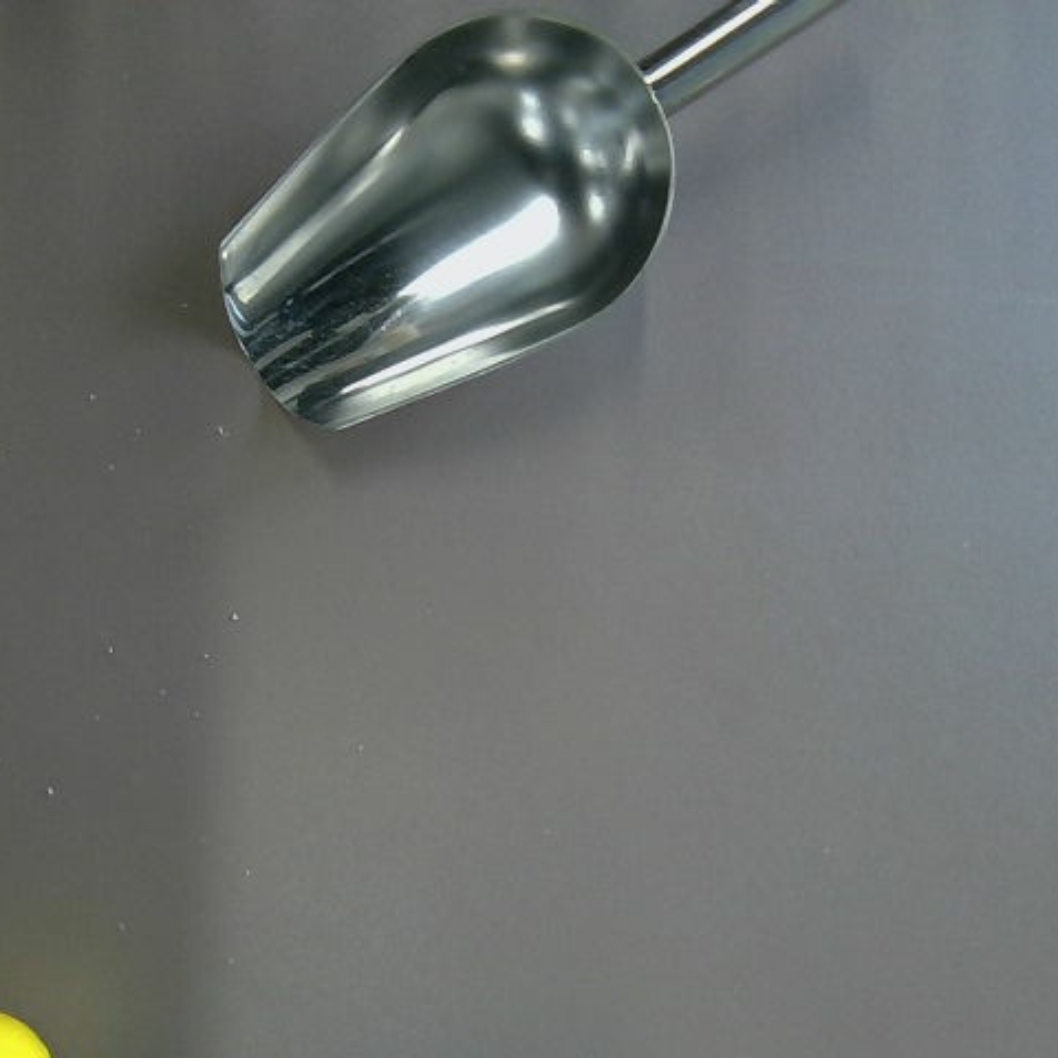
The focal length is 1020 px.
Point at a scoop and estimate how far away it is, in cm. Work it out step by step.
Location: (457, 221)
Edges: (414, 51), (633, 281)
Apparent size = sqrt((633 - 414)^2 + (281 - 51)^2) = 318 px
Actual size: about 9.4 cm
Depth = focal length * actual size / apparent size = 1020 * 9.4 / 318 = 30.2 cm
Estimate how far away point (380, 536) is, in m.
0.345
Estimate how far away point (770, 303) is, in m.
0.348
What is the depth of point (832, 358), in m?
0.349
